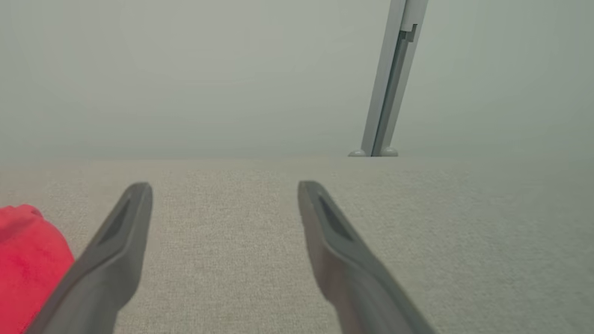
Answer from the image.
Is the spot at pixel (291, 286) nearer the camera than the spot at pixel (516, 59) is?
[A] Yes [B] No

A

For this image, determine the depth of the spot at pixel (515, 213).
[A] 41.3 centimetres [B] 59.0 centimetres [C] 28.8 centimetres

A

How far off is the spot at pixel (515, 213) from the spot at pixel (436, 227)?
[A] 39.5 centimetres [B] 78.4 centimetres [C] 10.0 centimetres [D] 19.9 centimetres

C

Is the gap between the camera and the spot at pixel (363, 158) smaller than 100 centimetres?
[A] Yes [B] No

A

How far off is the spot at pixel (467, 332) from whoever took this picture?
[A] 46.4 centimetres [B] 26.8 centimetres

B

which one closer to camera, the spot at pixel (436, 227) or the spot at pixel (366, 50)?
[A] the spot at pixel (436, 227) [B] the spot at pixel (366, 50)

A

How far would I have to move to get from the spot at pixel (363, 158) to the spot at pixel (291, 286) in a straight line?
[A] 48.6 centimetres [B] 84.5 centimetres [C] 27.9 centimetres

C

